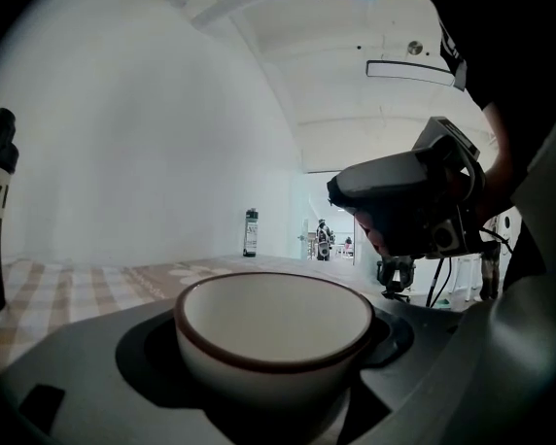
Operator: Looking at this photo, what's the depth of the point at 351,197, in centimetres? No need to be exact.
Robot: Approx. 10 centimetres
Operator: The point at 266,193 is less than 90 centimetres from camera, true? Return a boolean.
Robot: False
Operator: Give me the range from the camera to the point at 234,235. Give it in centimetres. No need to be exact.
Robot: Approx. 80 centimetres
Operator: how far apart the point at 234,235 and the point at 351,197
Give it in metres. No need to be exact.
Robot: Approx. 0.76 metres
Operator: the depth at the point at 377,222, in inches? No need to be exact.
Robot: Approx. 4 inches
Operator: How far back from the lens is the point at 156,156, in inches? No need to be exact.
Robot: Approx. 15 inches
